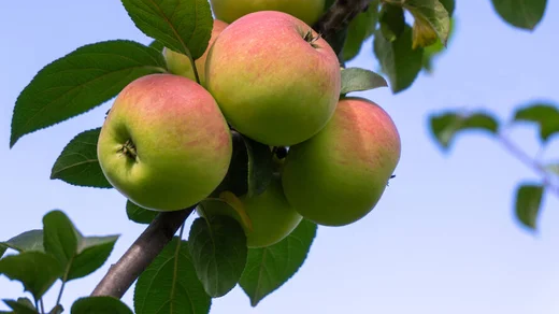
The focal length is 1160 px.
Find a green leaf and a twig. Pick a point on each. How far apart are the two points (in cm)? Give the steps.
Green leaf: at (81, 83), depth ≈ 67.3 cm
Twig: at (141, 254), depth ≈ 60.5 cm
Offset in the image plane ≈ 9.9 cm
Depth offset = 67.3 − 60.5 = 6.8 cm
Distance = √(offset in the image plane² + depth offset²) = √(9.9² + 6.8²) = 12.0 cm
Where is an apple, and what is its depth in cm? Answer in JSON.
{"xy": [273, 77], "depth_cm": 60.2}
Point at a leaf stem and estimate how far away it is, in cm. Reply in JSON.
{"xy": [63, 283], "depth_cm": 59.1}
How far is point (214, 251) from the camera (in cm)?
64.9
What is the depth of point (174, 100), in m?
0.594
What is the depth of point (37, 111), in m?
0.669
